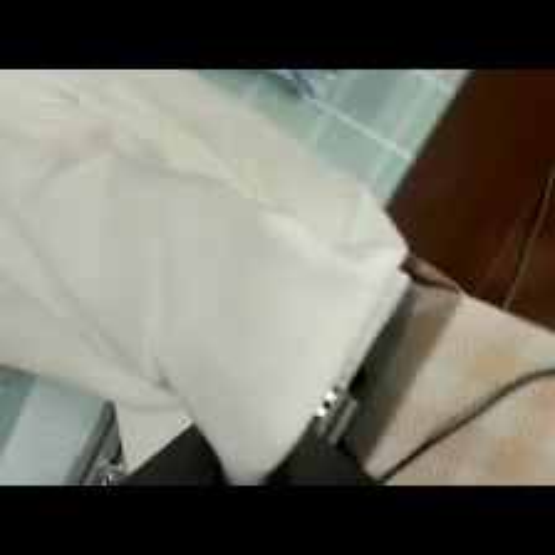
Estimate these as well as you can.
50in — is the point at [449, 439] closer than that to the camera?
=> yes
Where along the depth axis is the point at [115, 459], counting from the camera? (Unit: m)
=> 0.420m
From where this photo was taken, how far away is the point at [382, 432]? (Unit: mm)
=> 468mm
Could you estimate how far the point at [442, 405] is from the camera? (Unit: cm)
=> 47.3cm
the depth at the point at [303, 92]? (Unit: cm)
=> 39.2cm
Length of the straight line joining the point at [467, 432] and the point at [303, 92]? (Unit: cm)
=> 30.9cm
